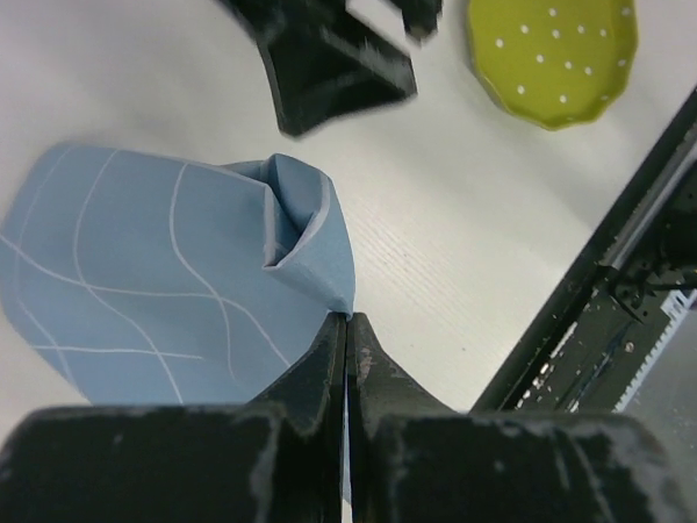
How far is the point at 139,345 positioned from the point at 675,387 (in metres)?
0.599

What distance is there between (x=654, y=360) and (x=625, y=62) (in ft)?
1.113

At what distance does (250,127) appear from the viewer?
0.377 meters

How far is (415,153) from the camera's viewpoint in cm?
42.1

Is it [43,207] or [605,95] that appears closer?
[43,207]

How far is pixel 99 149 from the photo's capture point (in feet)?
1.126

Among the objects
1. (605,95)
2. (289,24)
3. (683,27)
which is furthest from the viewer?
(683,27)

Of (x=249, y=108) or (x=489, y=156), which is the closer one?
(x=249, y=108)

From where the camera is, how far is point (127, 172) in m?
0.343

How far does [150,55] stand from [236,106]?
7.4 centimetres

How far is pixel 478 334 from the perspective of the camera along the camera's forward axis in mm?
460

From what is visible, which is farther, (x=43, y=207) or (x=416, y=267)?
(x=416, y=267)

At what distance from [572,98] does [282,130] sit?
36.1 centimetres

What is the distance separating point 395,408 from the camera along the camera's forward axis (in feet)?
0.242

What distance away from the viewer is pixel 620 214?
505 millimetres

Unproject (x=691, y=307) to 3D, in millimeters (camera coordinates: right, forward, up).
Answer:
(417, 540, -56)

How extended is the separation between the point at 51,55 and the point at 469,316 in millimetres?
418

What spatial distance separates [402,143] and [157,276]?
239mm

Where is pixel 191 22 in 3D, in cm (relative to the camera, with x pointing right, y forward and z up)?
(-12.5, 35.6, 18.9)

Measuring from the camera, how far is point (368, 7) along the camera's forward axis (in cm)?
39.4

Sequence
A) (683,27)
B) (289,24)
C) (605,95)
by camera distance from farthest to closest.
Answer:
(683,27) → (605,95) → (289,24)

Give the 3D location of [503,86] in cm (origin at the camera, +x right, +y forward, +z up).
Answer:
(14.8, 42.8, 16.7)

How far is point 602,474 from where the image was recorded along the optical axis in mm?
31
